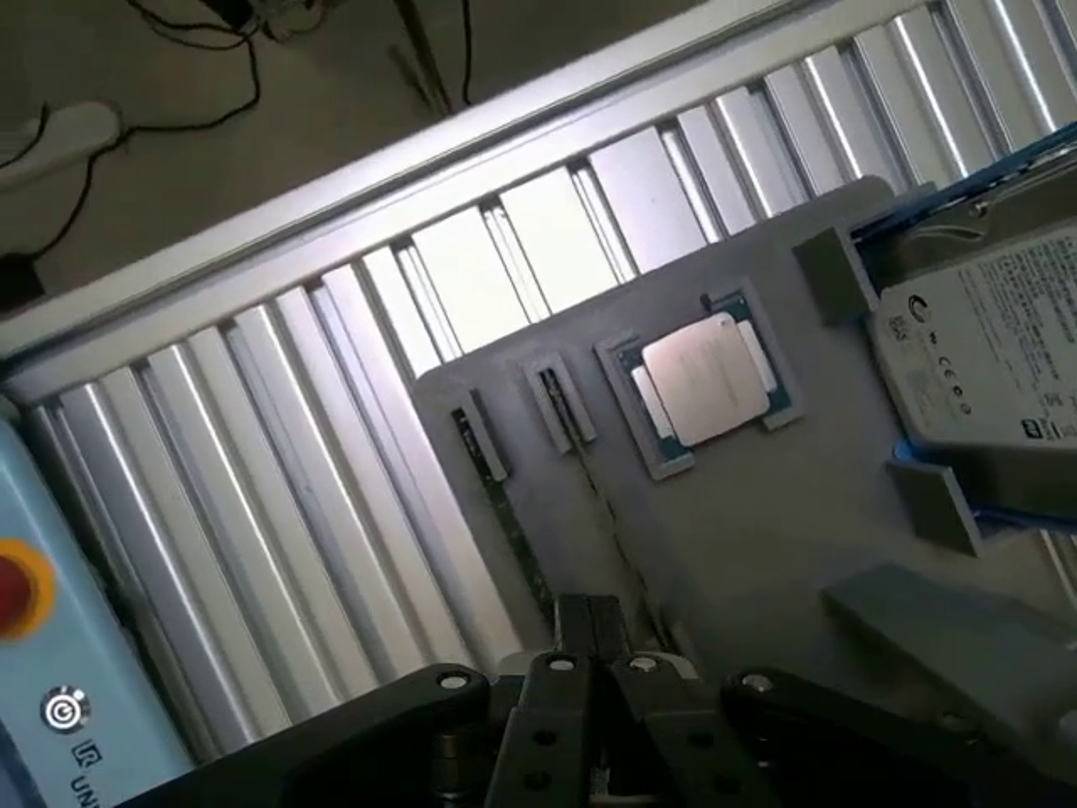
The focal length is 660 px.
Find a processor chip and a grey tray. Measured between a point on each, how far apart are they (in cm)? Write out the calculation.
Processor chip: pixel (707, 379), depth ≈ 24.9 cm
Grey tray: pixel (756, 541), depth ≈ 26.3 cm
Offset across the image ≈ 6.8 cm
Depth offset = 26.3 − 24.9 = 1.4 cm
Distance = √(offset across the image² + depth offset²) = √(6.8² + 1.4²) = 6.9 cm
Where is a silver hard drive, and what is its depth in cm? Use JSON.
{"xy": [993, 352], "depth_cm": 19.3}
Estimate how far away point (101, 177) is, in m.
1.141
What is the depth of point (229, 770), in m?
0.077
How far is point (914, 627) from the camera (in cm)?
20.7
